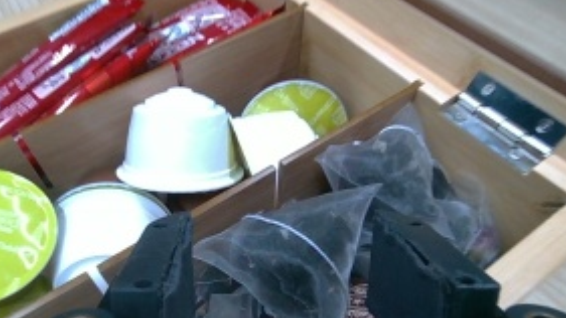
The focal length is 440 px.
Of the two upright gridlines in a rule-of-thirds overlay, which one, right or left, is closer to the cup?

left

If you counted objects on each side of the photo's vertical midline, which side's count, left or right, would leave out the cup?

right

